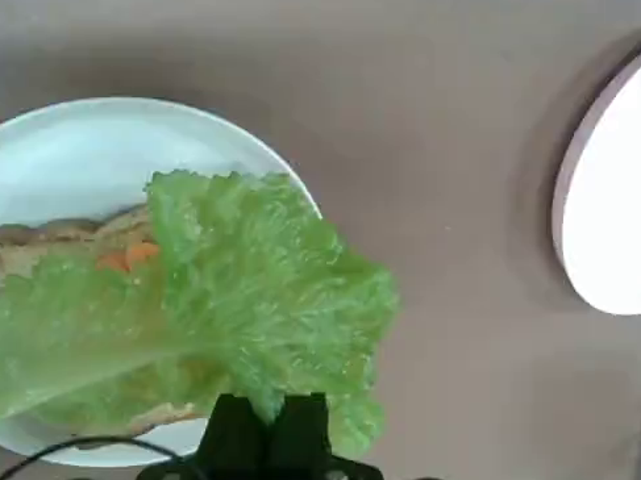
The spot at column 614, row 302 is 0.019 meters above the tabletop.
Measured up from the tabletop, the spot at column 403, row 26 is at 0.000 meters.
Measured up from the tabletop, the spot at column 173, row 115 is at 0.016 meters.
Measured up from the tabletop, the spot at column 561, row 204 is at 0.016 meters.
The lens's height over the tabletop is 0.230 meters.
